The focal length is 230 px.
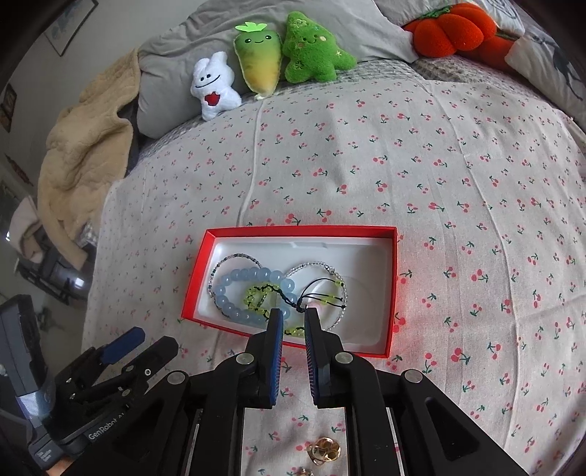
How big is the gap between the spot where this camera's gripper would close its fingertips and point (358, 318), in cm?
5.1

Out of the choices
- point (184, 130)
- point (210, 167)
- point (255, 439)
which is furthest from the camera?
point (184, 130)

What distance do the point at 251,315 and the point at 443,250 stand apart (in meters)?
0.18

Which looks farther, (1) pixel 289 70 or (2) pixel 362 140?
(1) pixel 289 70

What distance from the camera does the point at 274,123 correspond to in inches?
12.13

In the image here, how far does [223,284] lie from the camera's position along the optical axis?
0.659ft

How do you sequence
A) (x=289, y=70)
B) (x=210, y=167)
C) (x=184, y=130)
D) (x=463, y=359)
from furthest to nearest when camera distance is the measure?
1. (x=184, y=130)
2. (x=289, y=70)
3. (x=210, y=167)
4. (x=463, y=359)

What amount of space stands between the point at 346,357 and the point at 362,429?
0.03 metres

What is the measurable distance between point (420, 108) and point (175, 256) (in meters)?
0.42

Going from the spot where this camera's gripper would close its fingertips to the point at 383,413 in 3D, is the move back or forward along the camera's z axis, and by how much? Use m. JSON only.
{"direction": "back", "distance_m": 0.081}

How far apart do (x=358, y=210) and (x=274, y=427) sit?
22.5 cm

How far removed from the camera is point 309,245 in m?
0.19

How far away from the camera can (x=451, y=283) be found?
0.17 m

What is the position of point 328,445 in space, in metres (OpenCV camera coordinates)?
(0.028, 0.155, 0.136)

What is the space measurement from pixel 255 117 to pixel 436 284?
1.178ft

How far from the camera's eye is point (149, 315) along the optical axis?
0.859ft

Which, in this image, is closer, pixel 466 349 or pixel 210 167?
pixel 466 349

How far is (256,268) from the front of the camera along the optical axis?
188 mm

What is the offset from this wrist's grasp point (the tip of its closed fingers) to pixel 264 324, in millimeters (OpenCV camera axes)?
(-24, 14, 35)

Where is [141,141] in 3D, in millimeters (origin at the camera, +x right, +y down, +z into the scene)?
(-610, -461, 657)

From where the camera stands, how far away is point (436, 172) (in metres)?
0.22

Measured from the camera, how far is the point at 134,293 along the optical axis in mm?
297

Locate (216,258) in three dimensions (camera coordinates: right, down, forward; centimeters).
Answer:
(-7.7, 0.1, 21.4)

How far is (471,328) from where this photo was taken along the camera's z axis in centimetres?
14.0

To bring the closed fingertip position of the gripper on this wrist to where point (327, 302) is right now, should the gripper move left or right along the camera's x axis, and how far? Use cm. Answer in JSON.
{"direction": "right", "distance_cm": 2.4}

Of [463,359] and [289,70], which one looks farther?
[289,70]

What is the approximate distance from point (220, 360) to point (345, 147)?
0.935 ft
